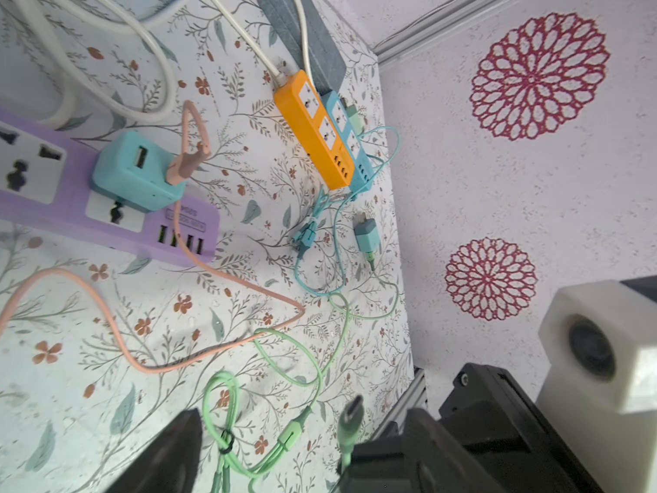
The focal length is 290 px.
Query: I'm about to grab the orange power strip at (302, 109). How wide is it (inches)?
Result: Best guess: 2.0 in.
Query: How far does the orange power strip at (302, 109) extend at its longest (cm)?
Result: Around 15.1 cm long.
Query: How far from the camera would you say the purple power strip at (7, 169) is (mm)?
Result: It's roughly 151 mm from the lens.
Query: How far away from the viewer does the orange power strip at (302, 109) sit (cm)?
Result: It's about 35.6 cm away.
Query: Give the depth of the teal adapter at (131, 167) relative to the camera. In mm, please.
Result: Maybe 164 mm.
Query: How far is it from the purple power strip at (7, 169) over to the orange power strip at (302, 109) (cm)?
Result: 28.3 cm or so.
